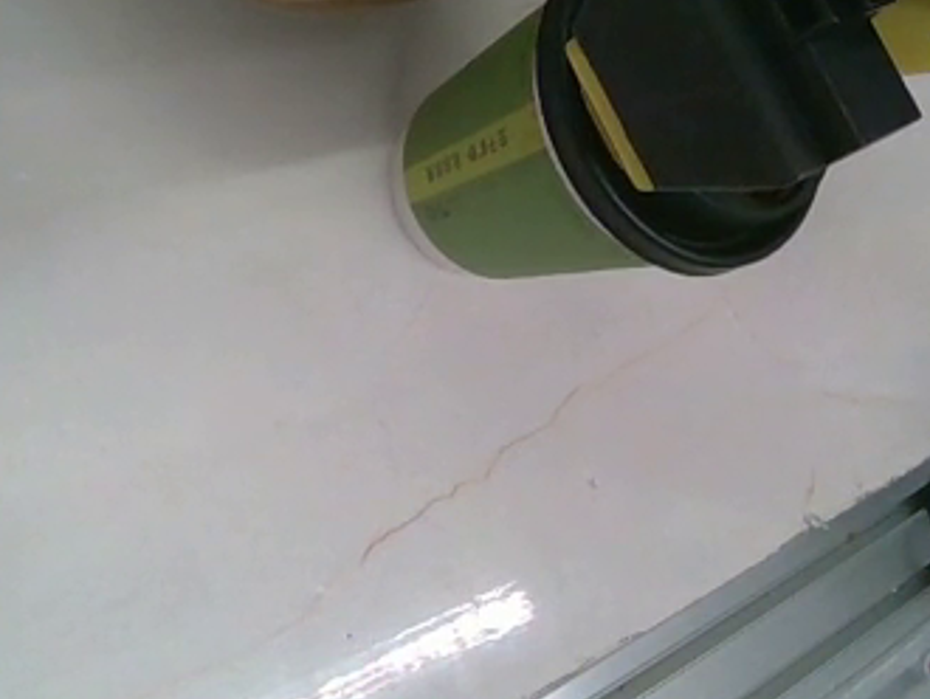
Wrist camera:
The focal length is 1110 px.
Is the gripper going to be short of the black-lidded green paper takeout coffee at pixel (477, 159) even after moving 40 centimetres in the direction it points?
no

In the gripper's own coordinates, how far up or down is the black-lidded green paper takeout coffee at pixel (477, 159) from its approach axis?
3.1 centimetres down

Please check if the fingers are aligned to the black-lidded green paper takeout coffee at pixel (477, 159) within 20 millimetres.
no

